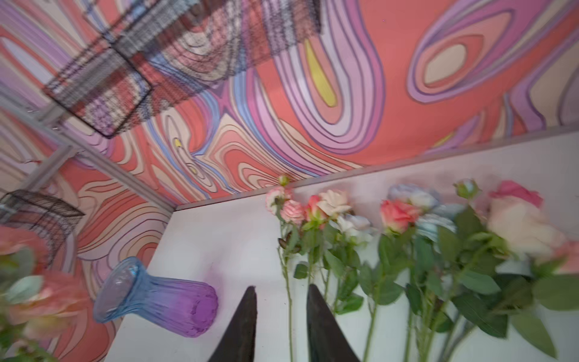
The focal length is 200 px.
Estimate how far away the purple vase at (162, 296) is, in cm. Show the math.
Physical size ≈ 22.7 cm
Opposite edges: (103, 287), (217, 306)
Apparent size = √((217 − 103)² + (306 − 287)²) = 116 px
Distance from the camera = focal length × physical size / apparent size = 200 × 22.7 / 116 = 39.1 cm
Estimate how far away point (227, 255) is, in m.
0.57
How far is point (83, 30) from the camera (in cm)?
40.3
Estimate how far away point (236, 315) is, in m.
0.07
